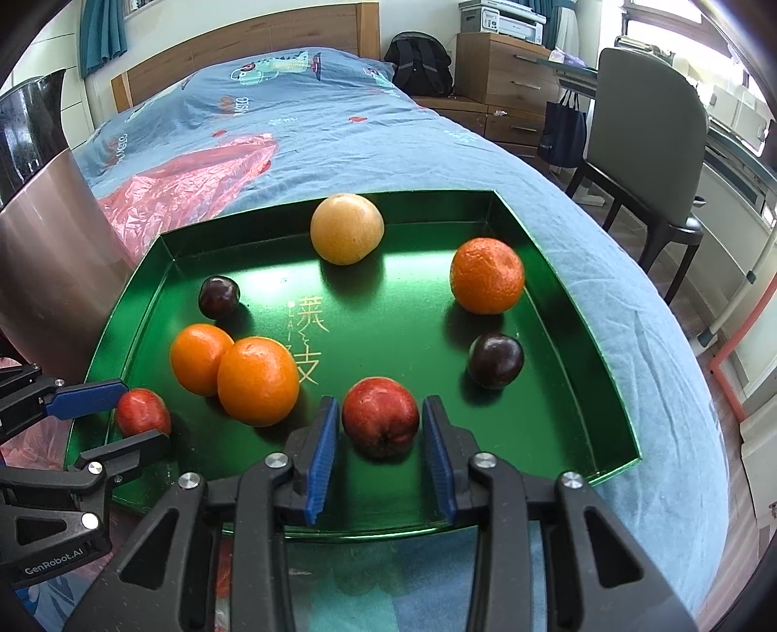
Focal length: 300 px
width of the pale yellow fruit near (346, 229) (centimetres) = 5
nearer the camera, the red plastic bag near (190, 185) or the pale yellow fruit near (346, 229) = pale yellow fruit
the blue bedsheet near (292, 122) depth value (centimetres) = 54
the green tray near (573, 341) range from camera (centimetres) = 14
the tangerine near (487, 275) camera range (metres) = 0.15
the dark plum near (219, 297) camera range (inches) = 7
